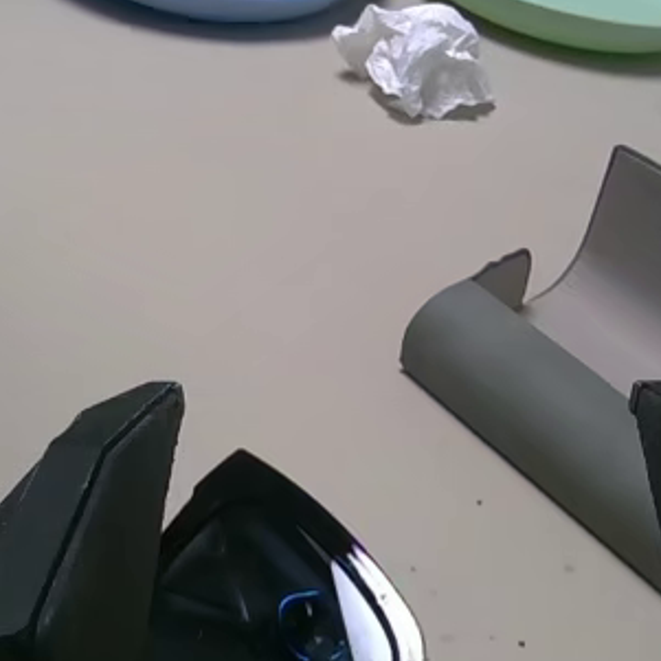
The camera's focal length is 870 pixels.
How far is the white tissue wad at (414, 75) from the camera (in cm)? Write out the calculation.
Real size ≈ 4.5 cm
Edge pixels: (399, 10), (423, 114)
Size in pixels = √((423 − 399)² + (114 − 10)²) = 107 px
Depth = focal length × real size ÷ size in pixels = 870 × 4.5 ÷ 107 = 36.6 cm
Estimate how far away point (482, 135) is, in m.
0.368
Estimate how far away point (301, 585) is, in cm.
17.7
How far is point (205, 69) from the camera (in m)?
0.371
